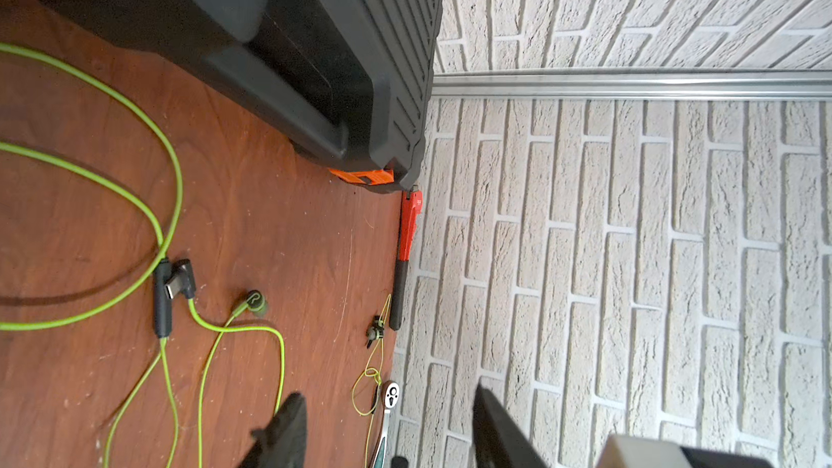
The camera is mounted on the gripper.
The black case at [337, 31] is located 6 in from the end effector's fingertips.
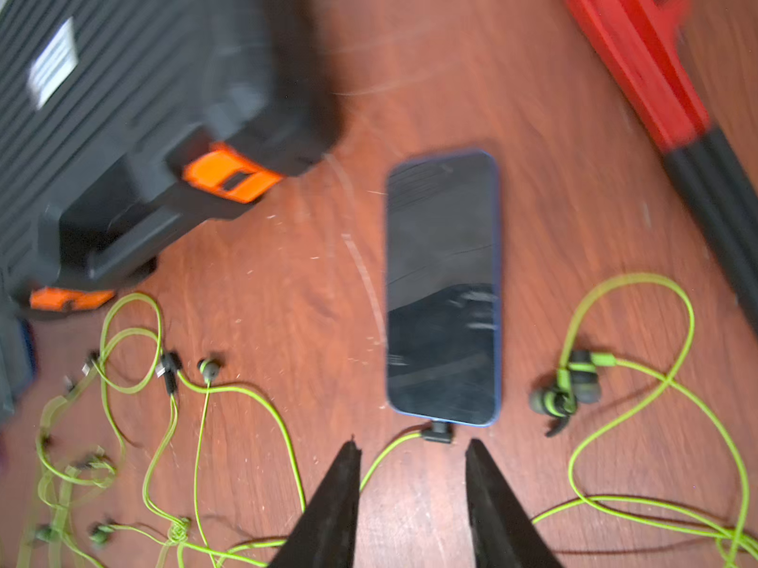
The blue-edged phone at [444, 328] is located 4 in from the end effector's fingertips.
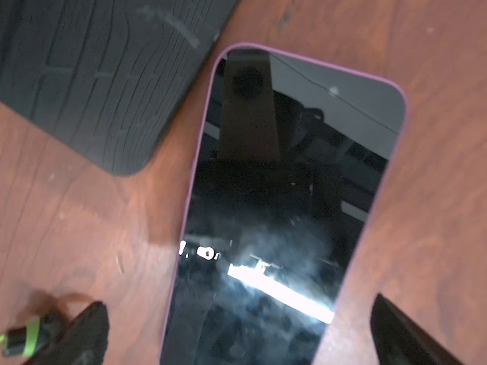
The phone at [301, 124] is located 3 in from the end effector's fingertips.
